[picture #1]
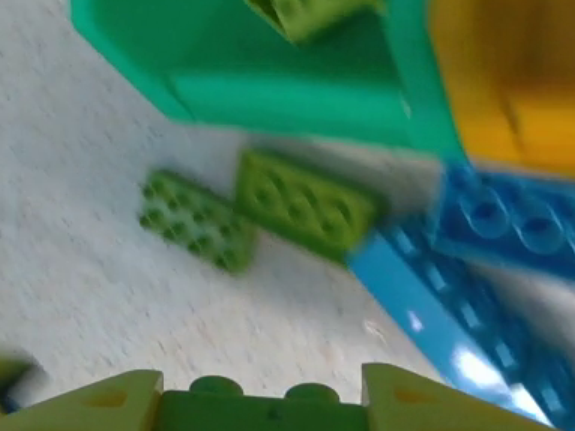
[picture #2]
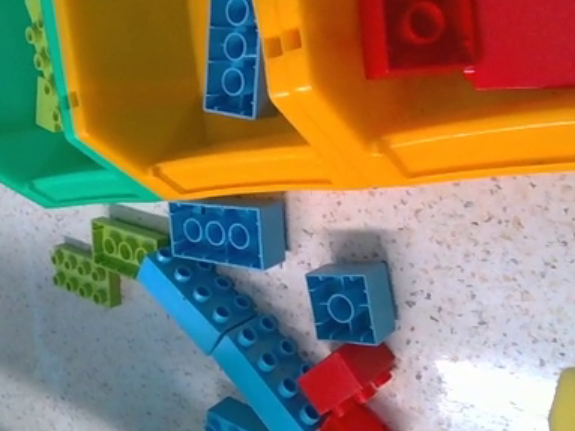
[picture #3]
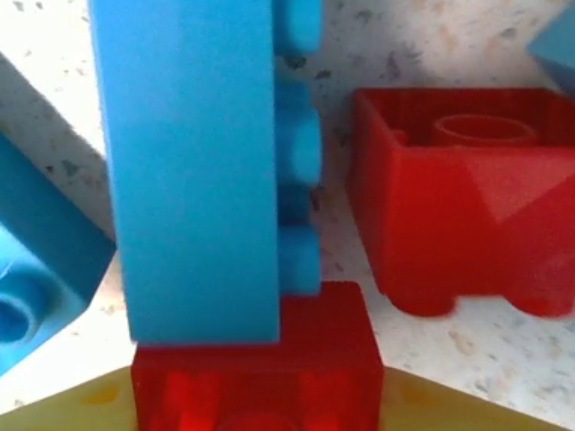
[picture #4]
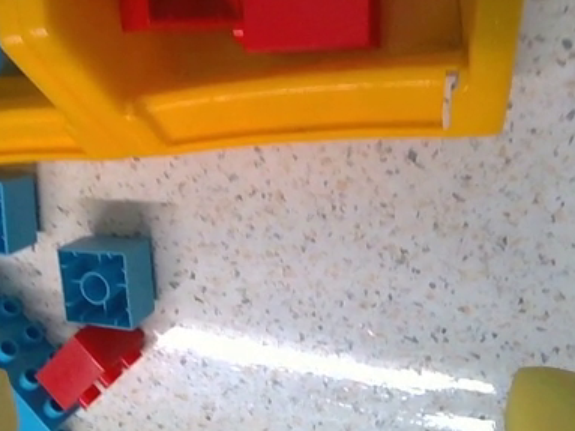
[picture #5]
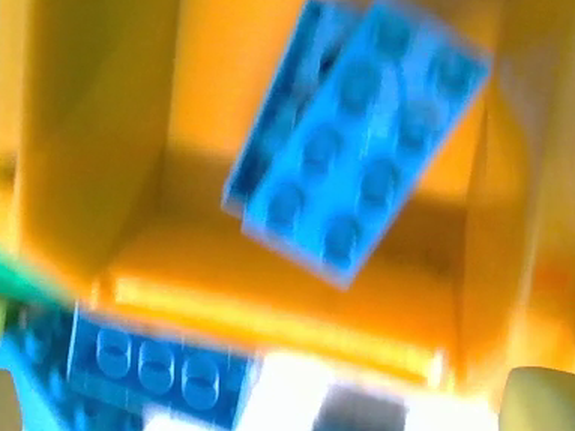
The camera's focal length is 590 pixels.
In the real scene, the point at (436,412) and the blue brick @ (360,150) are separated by 4.3 inches, point to point.
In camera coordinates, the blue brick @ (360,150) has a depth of 5.5 inches.
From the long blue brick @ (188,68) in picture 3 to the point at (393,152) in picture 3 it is 1.0 inches.
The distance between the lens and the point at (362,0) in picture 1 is 6.6 inches.
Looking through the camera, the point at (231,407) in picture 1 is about 3.3 inches away.
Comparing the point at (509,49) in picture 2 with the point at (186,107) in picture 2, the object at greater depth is the point at (186,107) in picture 2.
